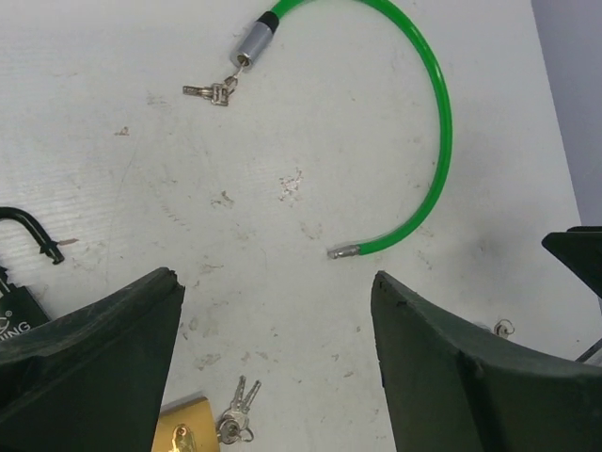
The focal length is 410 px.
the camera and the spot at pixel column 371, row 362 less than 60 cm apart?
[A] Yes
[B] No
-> A
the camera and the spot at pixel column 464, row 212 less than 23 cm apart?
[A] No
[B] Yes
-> A
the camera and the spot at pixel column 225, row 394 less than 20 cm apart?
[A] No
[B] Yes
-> A
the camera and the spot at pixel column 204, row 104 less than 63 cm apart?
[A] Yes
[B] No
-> A
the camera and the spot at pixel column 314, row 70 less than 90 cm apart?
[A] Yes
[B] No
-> A
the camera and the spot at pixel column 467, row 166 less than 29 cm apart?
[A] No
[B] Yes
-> A
